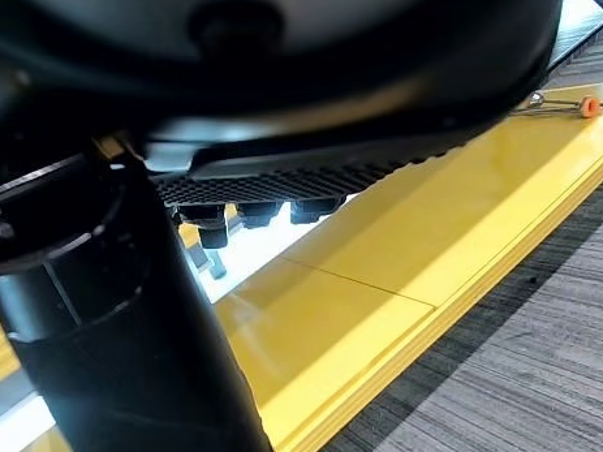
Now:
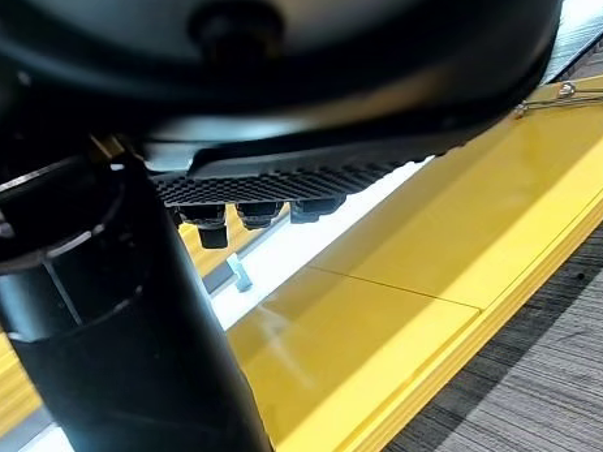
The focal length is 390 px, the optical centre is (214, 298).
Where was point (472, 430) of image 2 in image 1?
[421, 420]
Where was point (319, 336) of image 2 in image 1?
[285, 326]
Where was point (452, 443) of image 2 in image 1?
[402, 432]
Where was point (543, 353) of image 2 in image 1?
[492, 351]
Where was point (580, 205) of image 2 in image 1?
[535, 212]
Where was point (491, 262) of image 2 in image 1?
[449, 262]
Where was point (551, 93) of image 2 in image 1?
hidden
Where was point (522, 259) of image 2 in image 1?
[478, 261]
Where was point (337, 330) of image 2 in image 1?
[303, 320]
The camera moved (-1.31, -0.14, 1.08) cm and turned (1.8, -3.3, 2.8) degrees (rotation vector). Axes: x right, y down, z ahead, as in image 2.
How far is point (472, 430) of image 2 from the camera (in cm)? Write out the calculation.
Match in image 1: (421, 420)
Lens distortion: small
With the camera's turn undone = (421, 420) rotated by (-1.8, 3.3, -2.8) degrees = (459, 427)
Parallax in x = 459 − 472 = -13 px
Pixels from centre = 459 − 214 = 245 px
Depth = (focal length × move right − pixels from centre × move ahead) / parallax = (390 × (-1.31) − 245 × 1.08) / (-13) = (-510.9 − 264.6) / (-13) = -775.5 / (-13) = 59.7 cm
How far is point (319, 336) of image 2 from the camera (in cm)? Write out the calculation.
Match in image 1: (285, 326)
Lens distortion: small
With the camera's turn undone = (285, 326) rotated by (-1.8, 3.3, -2.8) degrees = (310, 335)
Parallax in x = 310 − 319 = -9 px, too small to triangulate
Depth by eye ≈ 68.0 cm
